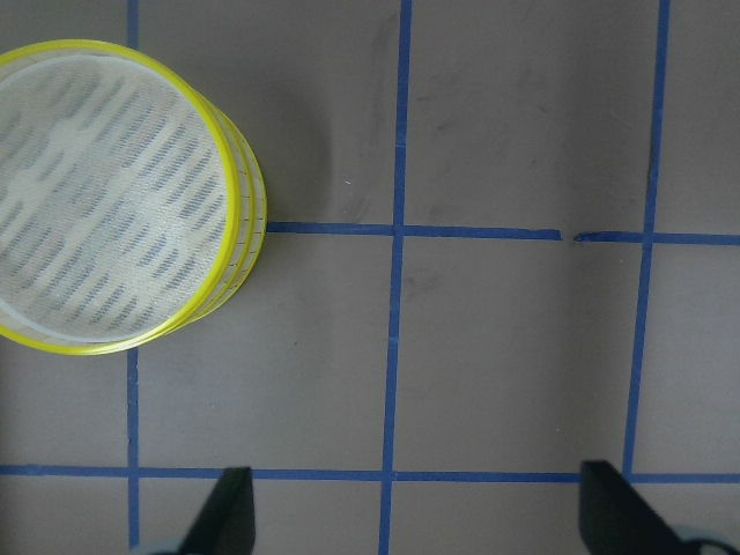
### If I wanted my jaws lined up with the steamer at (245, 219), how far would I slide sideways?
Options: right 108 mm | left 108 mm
left 108 mm

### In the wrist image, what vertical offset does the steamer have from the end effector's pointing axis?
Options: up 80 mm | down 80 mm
up 80 mm

